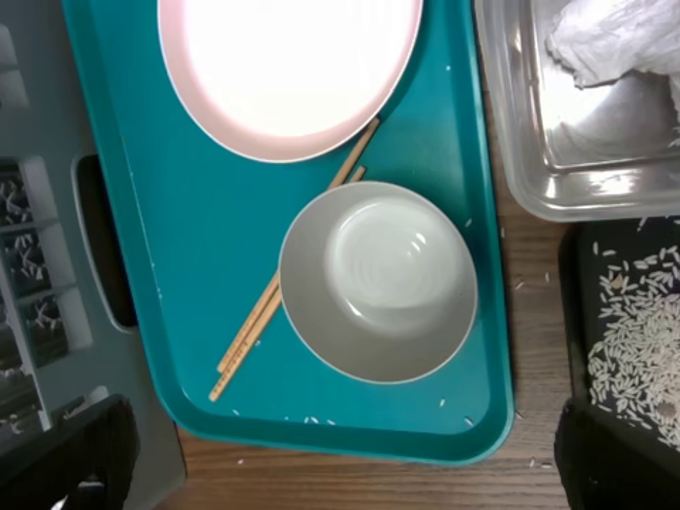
The point at (3, 383) — depth (cm)?
Answer: ~41.1 cm
Is there a pink plate in this image? Return a boolean.
Answer: true
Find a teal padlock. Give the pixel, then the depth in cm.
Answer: no teal padlock visible
